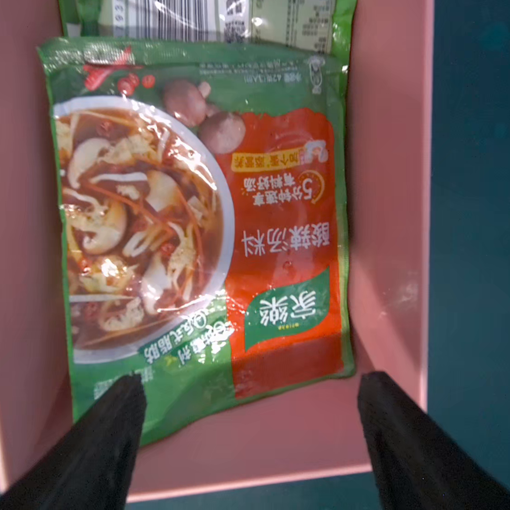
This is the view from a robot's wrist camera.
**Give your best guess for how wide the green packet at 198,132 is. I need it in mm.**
137 millimeters

